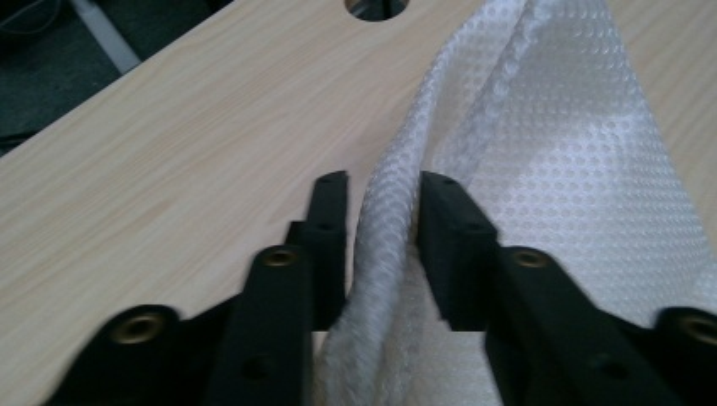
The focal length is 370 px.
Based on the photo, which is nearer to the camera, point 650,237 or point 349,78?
point 650,237

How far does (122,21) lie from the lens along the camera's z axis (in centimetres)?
127.1

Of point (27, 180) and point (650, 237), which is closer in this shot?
point (650, 237)

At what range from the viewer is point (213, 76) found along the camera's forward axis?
0.866ft

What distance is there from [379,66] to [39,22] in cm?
164.2

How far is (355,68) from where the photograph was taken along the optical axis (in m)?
0.26

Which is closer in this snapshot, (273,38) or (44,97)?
(273,38)

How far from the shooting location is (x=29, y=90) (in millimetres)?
1214

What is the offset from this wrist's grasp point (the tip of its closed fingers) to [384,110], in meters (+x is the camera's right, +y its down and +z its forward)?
(0.007, -0.062, 0.128)

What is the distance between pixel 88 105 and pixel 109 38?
49.97 inches

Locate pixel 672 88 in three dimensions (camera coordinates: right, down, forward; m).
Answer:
(0.196, -0.072, 0.228)

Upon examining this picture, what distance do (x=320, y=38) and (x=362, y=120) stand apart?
0.08 metres

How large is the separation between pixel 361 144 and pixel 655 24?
0.22 meters

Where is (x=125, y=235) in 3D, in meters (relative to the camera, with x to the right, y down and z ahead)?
(-0.140, 0.020, 0.219)

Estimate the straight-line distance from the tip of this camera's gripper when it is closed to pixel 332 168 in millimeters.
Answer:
119

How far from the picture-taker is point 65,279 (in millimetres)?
211

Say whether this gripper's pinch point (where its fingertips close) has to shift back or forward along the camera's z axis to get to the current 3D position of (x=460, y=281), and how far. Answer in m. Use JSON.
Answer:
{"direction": "back", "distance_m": 0.033}

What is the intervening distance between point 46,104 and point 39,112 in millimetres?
34

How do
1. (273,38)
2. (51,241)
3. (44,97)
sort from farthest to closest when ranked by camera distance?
(44,97) > (273,38) > (51,241)

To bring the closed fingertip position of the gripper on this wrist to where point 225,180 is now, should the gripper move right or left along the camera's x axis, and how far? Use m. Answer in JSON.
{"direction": "left", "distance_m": 0.093}

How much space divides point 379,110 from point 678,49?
0.20 m

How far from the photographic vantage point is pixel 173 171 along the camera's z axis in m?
0.23

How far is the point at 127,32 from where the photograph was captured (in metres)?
1.25

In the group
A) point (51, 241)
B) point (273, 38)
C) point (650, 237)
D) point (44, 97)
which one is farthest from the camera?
point (44, 97)

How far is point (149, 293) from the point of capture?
0.20 meters

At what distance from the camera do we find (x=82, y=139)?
251mm

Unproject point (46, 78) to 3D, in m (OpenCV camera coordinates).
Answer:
(-1.053, -0.420, 1.228)
